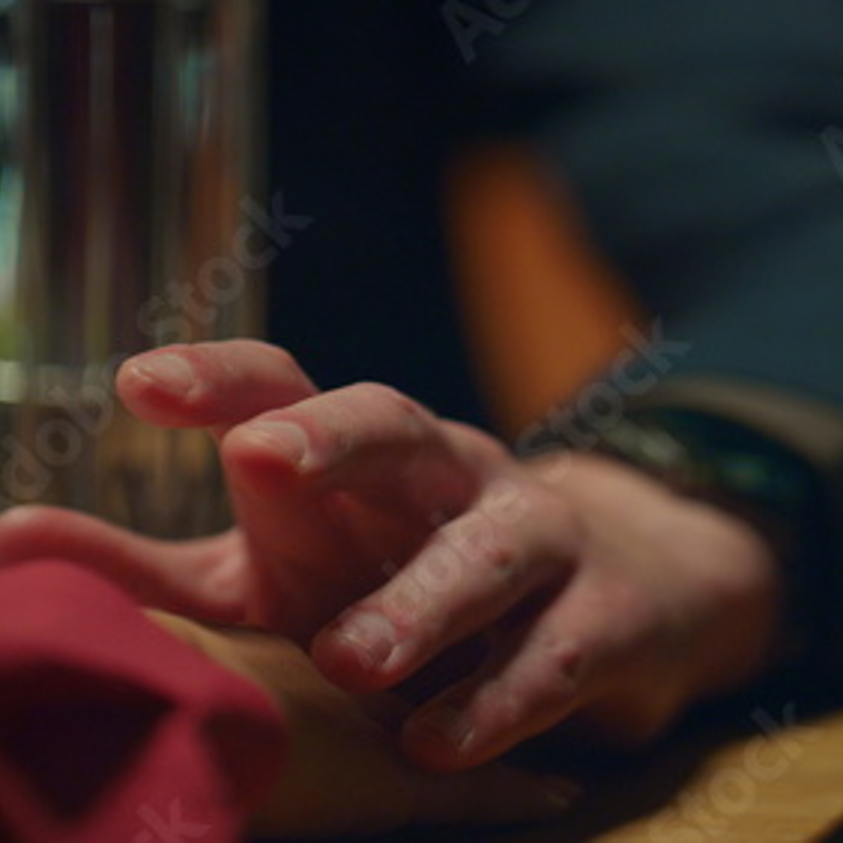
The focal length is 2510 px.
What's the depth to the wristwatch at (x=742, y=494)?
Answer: Approx. 48.4 cm.
